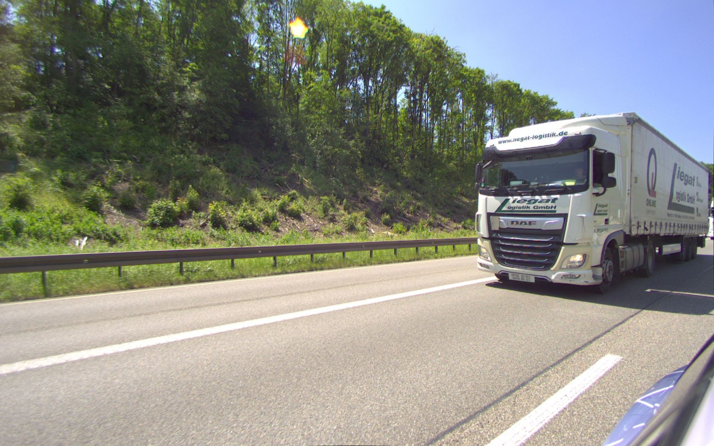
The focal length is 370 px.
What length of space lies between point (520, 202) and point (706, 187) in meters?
14.1

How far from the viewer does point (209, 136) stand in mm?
33004

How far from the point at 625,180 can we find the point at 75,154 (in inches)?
1082

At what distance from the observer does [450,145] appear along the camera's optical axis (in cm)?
6779

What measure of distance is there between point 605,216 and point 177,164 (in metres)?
26.0

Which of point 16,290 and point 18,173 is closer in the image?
point 16,290

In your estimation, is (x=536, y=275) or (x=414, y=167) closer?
(x=536, y=275)

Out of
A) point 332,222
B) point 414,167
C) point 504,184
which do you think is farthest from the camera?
point 414,167

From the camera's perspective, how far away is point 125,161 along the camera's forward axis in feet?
80.7

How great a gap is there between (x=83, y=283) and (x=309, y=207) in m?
20.1

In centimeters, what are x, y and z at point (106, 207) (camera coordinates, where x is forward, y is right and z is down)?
(1804, -1202, -50)

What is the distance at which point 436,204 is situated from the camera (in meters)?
40.8

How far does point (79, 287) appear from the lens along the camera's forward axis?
737 centimetres

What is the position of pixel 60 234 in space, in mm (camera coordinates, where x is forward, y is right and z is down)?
(14006, -11068, 565)

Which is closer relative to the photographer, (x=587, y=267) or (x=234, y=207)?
(x=587, y=267)

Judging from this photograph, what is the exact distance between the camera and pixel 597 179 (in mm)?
8070

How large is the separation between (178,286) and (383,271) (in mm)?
5427

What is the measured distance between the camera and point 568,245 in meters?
7.35

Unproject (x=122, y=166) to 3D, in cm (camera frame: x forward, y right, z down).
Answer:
(2344, -1456, -317)

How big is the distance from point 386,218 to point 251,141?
20.7m

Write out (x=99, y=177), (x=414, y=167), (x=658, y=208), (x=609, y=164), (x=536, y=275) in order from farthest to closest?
(x=414, y=167) → (x=99, y=177) → (x=658, y=208) → (x=536, y=275) → (x=609, y=164)

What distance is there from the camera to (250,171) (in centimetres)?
2947

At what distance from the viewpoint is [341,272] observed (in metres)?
10.5
